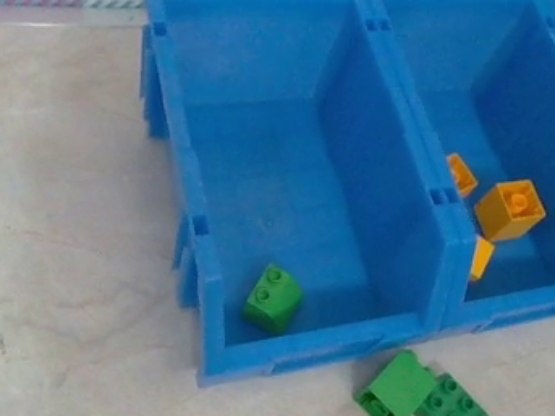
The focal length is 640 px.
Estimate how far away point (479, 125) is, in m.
0.564
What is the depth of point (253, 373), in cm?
37.4
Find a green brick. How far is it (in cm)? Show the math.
Pixel: (405, 381)
Edges: (380, 373), (416, 408)
Size in the image = sqrt((416 - 380)^2 + (408 - 373)^2) = 50 px
True size: about 3.1 cm
Distance from the camera = focal length * true size / size in the image = 640 * 3.1 / 50 = 39.7 cm
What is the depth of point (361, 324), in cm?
39.2
